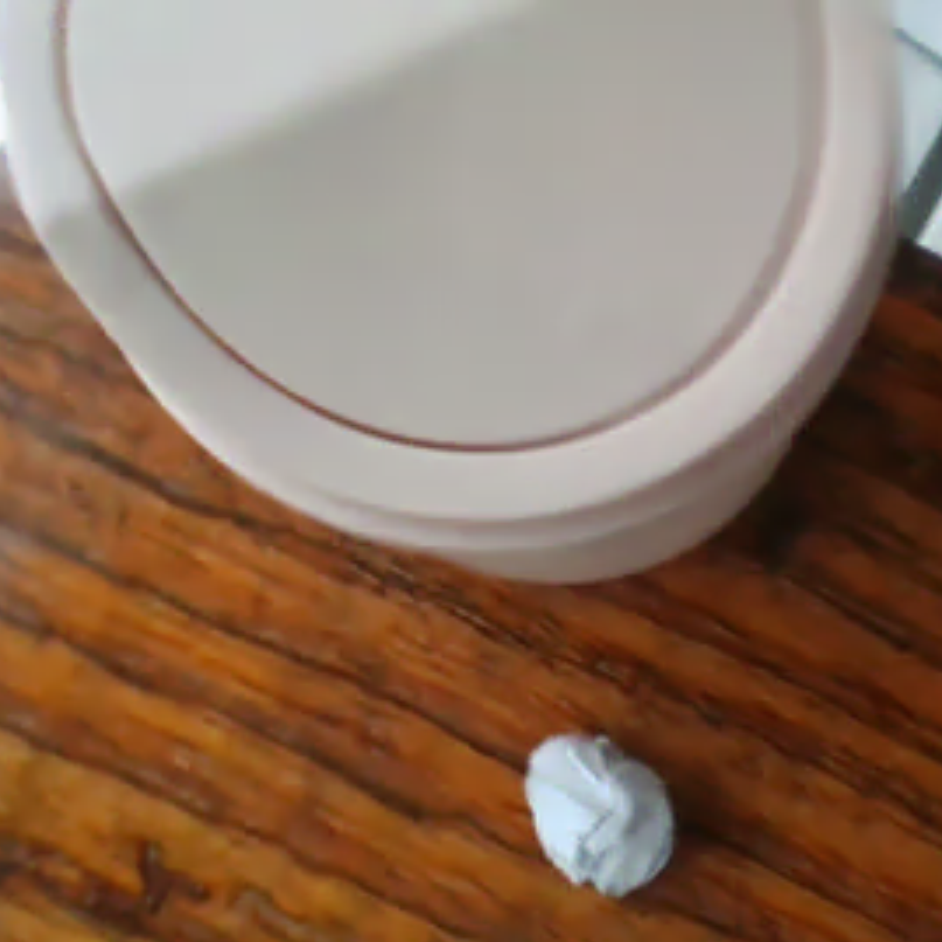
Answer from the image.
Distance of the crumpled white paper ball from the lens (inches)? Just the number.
13
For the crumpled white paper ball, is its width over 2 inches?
no
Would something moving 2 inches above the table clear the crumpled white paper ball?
yes
